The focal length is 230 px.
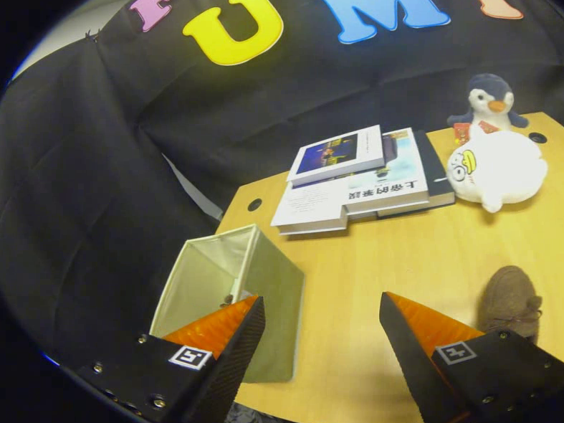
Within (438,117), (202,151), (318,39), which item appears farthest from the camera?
(202,151)

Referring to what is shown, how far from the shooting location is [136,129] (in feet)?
2.962

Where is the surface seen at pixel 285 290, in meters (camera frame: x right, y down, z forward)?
(0.002, 0.152, 0.379)

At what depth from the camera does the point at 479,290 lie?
23.6cm

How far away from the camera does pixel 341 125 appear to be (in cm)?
71.3

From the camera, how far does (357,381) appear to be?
24.5 cm

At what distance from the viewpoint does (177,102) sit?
0.779 metres

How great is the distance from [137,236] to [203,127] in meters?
0.589

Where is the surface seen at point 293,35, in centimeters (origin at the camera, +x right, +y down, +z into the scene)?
(0.2, -59.0, 50.3)

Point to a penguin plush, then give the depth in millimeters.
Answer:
(489, 102), 261 millimeters

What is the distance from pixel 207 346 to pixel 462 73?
0.836 meters

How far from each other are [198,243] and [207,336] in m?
0.356

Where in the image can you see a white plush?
(498, 169)

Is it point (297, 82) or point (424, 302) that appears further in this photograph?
point (297, 82)

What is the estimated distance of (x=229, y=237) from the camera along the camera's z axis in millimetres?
393

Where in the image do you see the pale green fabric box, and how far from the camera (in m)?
(240,285), 0.288 m

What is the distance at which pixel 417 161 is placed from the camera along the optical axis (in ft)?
1.320

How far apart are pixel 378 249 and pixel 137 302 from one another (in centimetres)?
96.1

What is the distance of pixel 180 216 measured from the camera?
1080 millimetres

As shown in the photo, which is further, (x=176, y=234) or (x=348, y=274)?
(x=176, y=234)
